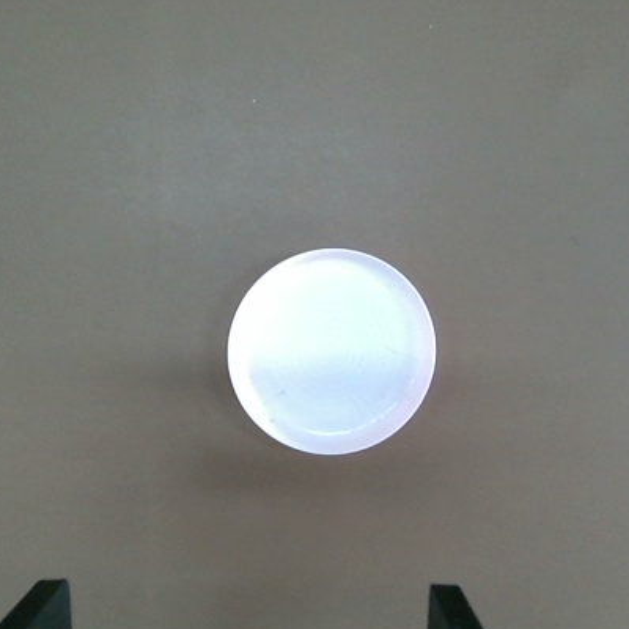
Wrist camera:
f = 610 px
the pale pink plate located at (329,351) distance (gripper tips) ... 0.402 meters
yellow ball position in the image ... yellow ball not visible
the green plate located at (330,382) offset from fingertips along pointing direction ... green plate not visible
